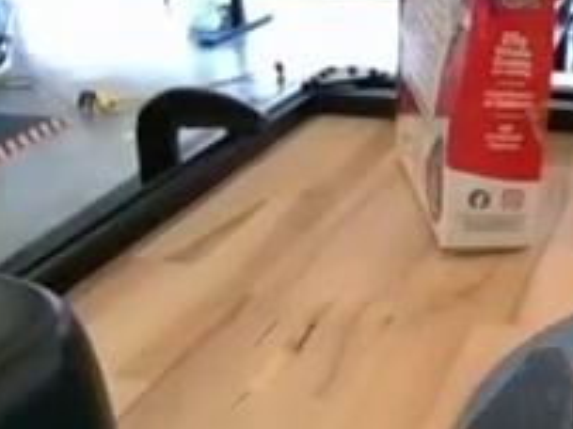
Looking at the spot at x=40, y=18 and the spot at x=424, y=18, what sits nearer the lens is the spot at x=424, y=18.
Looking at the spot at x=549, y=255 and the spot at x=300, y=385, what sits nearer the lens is the spot at x=300, y=385.
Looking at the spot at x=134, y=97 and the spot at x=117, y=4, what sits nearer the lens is the spot at x=134, y=97.
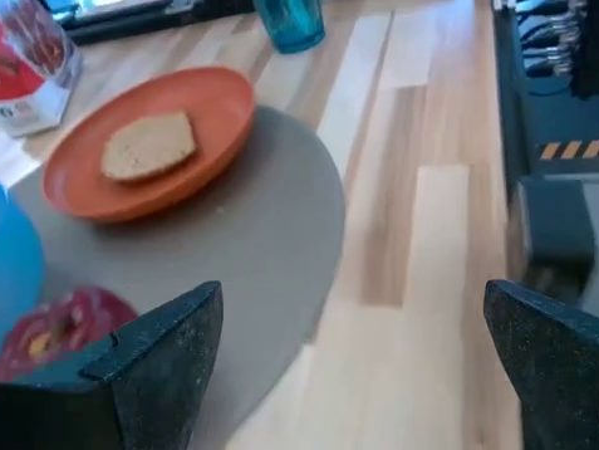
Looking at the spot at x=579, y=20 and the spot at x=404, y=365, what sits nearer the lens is the spot at x=404, y=365.
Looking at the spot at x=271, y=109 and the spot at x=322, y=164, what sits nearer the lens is the spot at x=322, y=164.
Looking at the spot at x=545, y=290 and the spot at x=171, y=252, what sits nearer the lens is the spot at x=545, y=290.
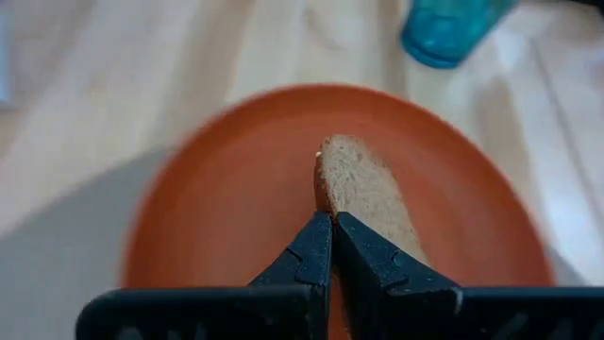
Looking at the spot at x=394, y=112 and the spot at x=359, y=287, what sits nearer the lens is the spot at x=359, y=287.
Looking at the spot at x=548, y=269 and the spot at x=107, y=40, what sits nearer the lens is the spot at x=548, y=269.
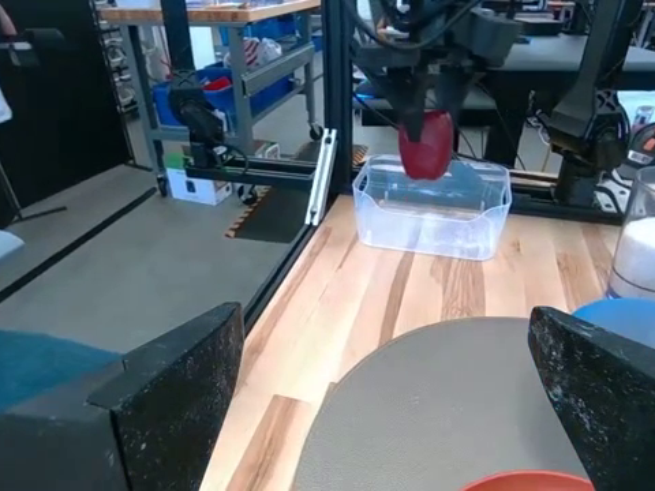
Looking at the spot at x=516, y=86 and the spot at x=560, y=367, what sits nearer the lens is the spot at x=560, y=367.
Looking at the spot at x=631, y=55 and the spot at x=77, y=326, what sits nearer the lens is the spot at x=631, y=55.
